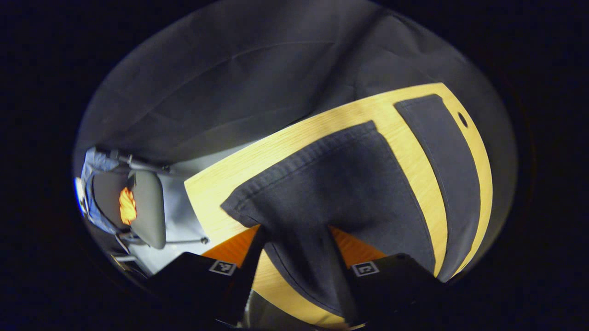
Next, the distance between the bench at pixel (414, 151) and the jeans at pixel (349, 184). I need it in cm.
12.1

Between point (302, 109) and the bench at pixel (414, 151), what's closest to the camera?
bench at pixel (414, 151)

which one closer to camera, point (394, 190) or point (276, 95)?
point (394, 190)

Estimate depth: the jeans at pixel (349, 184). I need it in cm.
15.0

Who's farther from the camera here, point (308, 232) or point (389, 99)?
point (389, 99)

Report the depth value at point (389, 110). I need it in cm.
16.7

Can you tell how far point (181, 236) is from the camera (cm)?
99.1

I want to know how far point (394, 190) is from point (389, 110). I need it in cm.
13.1

